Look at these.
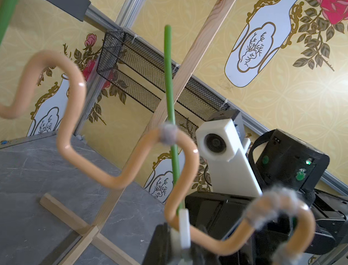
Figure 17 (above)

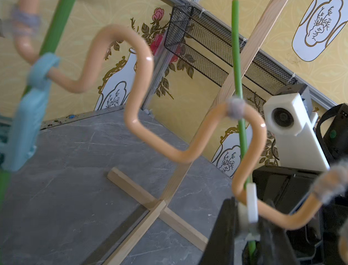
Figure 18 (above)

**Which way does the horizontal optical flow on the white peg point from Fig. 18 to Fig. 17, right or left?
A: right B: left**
B

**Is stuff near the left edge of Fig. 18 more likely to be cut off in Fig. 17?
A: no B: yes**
B

